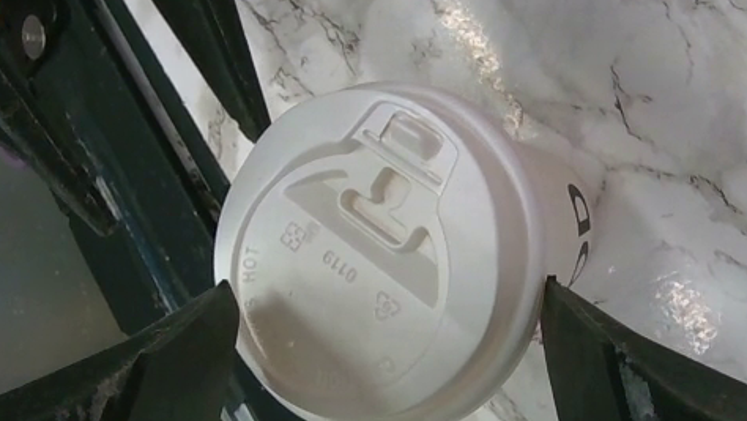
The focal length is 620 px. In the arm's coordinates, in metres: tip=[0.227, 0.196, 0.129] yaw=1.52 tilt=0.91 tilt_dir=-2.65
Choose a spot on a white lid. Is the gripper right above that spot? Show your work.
White lid: at (382, 243)
Where the gripper would land: (387, 301)
Gap right in the picture ≈ 0.001 m
Gap up in the picture ≈ 0.014 m
Picture right, in the arm's axes = (cos(yaw), sin(yaw)) = (cos(1.52), sin(1.52)) = (0.051, 0.999)
Picture up, in the arm's axes = (-sin(yaw), cos(yaw)) = (-0.999, 0.051)
Move = gap right * picture right + gap up * picture up = 0.001 * (0.051, 0.999) + 0.014 * (-0.999, 0.051) = (-0.014, 0.002) m
New position = tip + move = (0.227, 0.196) + (-0.014, 0.002) = (0.213, 0.198) m
Length of the move = sqrt((-0.014)^2 + 0.002^2) = 0.014 m
Lined up (within 0.02 m)? 0.014 < 0.02, so yes
